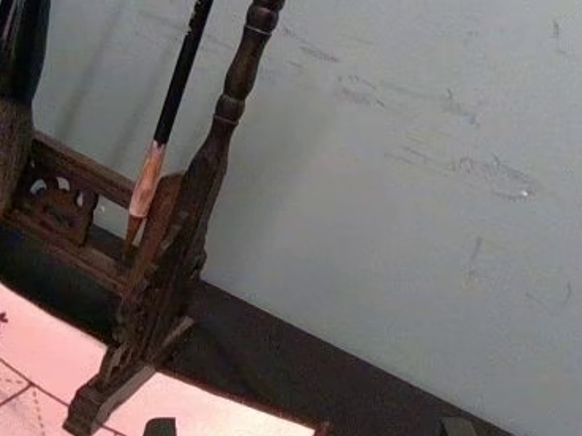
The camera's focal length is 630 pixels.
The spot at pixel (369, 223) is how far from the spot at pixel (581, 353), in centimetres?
Approximately 15.7 cm.

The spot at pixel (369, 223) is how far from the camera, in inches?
Approximately 15.9 in.

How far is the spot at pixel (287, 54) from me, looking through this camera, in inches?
Approximately 15.3 in.

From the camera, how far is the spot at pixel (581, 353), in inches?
Approximately 15.5 in.

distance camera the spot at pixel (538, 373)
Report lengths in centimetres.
Approximately 40.4 cm.

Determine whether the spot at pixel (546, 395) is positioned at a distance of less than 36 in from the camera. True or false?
True.

